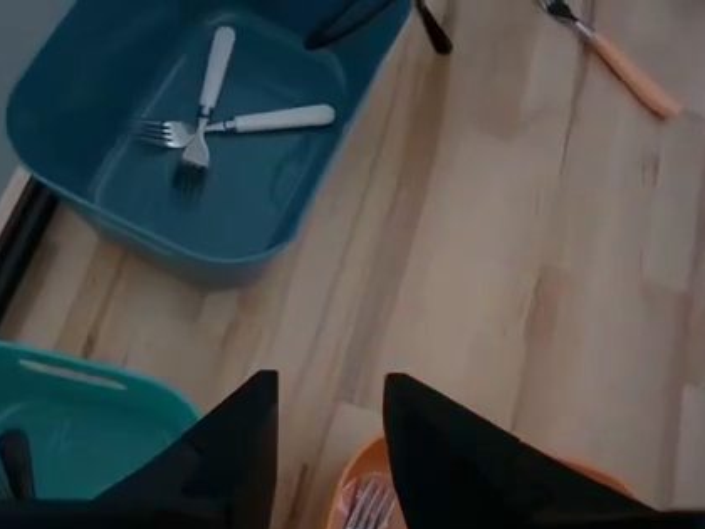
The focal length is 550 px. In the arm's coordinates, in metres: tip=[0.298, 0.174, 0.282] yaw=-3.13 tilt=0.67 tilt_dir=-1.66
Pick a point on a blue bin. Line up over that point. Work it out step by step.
Blue bin: pixel (114, 73)
Going straight down, the gripper lands at: (277, 465)
Offset right in the picture ≈ -0.132 m
Offset up in the picture ≈ 0.294 m
Picture right, in the arm's axes = (cos(yaw), sin(yaw)) = (cos(-3.13), sin(-3.13)) = (-1.000, -0.012)
Picture up, in the arm's axes = (-sin(yaw), cos(yaw)) = (0.012, -1.000)
Move = offset right * picture right + offset up * picture up = -0.132 * (-1.000, -0.012) + 0.294 * (0.012, -1.000) = (0.136, -0.292) m
New position = tip + move = (0.298, 0.174) + (0.136, -0.292) = (0.434, -0.118) m
Distance to move = sqrt(0.136^2 + (-0.292)^2) = 0.322 m
Lined up to begin with (within 0.02 m)? 0.322 >= 0.02, so no
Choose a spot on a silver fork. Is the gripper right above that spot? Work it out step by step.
Silver fork: pixel (376, 501)
Going straight down, the gripper lands at: (277, 465)
Offset right in the picture ≈ 0.071 m
Offset up in the picture ≈ -0.025 m
Picture right, in the arm's axes = (cos(yaw), sin(yaw)) = (cos(-3.13), sin(-3.13)) = (-1.000, -0.012)
Picture up, in the arm's axes = (-sin(yaw), cos(yaw)) = (0.012, -1.000)
Move = offset right * picture right + offset up * picture up = 0.071 * (-1.000, -0.012) + (-0.025) * (0.012, -1.000) = (-0.071, 0.024) m
New position = tip + move = (0.298, 0.174) + (-0.071, 0.024) = (0.227, 0.198) m
Distance to move = sqrt((-0.071)^2 + 0.024^2) = 0.075 m
Lined up (within 0.02 m)? 0.075 >= 0.02, so no
